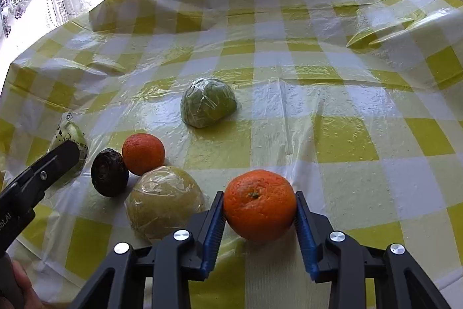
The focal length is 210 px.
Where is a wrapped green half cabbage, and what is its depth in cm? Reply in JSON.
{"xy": [209, 106], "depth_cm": 17.7}
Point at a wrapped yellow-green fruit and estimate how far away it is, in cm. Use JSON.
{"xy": [164, 201], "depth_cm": 11.4}
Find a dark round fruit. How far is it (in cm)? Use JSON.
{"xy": [109, 173], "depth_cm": 13.5}
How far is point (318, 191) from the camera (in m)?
0.14
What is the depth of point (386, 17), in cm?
27.1
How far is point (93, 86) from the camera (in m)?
0.28
